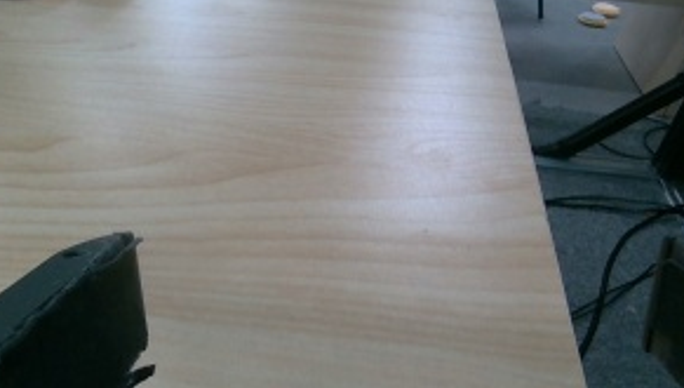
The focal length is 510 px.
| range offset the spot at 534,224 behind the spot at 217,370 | 2.0 inches |
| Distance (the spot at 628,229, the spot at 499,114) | 41.3 inches |
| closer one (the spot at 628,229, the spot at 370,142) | the spot at 370,142 |
